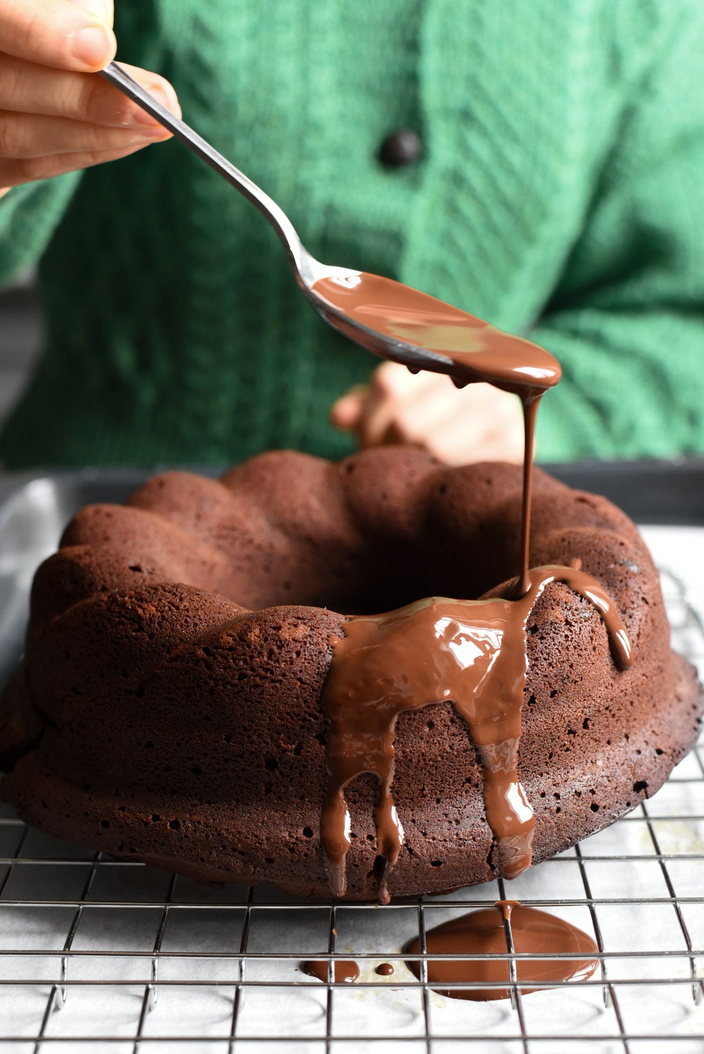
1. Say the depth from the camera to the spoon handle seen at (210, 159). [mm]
~469mm
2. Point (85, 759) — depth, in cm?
~50.0cm
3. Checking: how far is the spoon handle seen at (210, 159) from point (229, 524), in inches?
~6.8in
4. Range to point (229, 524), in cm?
~60.3cm
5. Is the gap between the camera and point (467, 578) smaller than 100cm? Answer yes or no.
yes
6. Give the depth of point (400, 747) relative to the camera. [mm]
~467mm
